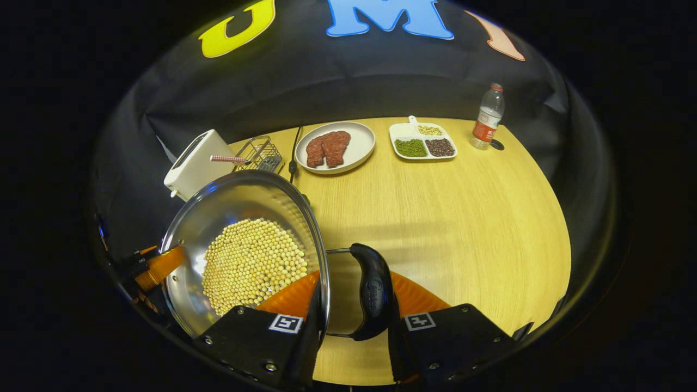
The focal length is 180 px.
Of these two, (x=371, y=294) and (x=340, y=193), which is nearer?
(x=371, y=294)

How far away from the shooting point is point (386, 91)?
39.3 centimetres

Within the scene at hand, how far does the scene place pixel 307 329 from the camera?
6.1 cm

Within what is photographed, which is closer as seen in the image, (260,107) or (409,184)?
(409,184)

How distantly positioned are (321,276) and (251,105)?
0.580m

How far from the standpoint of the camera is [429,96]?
0.382 metres

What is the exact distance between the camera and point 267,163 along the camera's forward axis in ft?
1.254

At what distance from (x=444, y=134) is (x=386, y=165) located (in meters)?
0.199

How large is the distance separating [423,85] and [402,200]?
382 mm

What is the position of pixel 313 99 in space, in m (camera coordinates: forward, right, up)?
(0.430, -0.107, 0.339)

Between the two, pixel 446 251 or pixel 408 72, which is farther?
pixel 408 72

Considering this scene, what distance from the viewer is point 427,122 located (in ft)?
1.440

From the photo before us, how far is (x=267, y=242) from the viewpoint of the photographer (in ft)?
0.641

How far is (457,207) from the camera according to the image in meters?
0.279

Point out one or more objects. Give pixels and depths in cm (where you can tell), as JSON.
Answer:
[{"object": "pot", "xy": [229, 207], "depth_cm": 20.6}, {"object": "water bottle", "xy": [487, 117]}]

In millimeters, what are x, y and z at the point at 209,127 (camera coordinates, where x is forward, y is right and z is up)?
(433, -515, 304)

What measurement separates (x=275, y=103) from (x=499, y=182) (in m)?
0.655

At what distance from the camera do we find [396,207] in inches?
12.10
